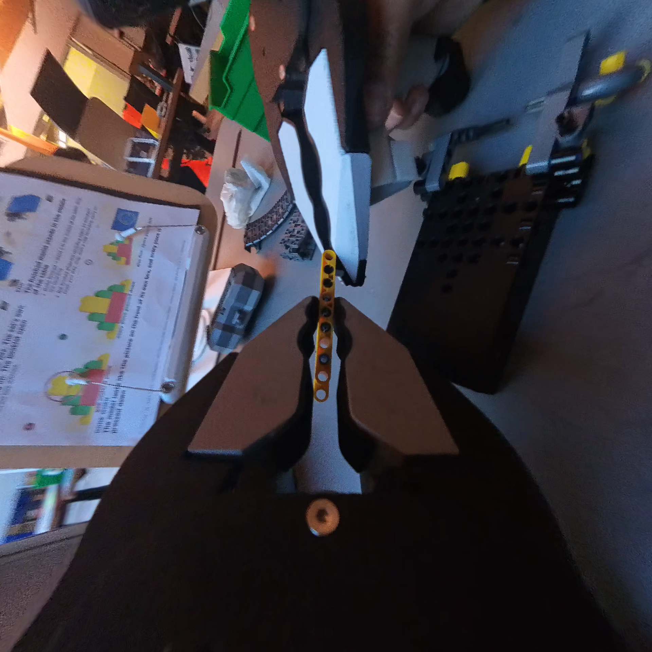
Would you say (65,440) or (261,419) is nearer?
(261,419)

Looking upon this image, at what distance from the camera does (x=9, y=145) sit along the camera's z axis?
463.7 centimetres

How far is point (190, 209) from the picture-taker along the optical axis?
35.0 centimetres

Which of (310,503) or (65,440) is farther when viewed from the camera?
(65,440)

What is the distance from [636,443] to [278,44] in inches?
8.92

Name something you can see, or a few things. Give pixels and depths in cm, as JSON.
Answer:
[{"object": "board", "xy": [88, 300], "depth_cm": 29.6}, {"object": "grey block", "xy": [236, 310], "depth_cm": 30.8}, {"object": "black perforated plate", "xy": [476, 264], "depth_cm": 13.0}, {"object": "green bin", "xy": [240, 70], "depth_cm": 28.6}]

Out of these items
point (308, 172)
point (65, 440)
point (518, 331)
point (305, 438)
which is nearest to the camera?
point (305, 438)

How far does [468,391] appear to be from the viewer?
5.65 inches

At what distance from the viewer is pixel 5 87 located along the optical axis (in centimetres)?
416.1

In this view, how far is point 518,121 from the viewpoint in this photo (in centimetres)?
15.5

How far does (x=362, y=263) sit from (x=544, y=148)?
8.8 centimetres

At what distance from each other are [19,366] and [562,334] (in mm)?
426

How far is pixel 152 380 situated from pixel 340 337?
10.48 inches

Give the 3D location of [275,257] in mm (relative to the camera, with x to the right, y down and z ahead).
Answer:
(-61, -84, 334)

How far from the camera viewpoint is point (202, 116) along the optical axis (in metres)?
3.977

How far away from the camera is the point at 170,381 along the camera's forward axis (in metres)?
0.281

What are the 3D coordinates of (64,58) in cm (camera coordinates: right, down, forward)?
(-413.6, -422.7, 431.8)

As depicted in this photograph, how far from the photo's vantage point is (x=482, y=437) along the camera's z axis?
6.8cm
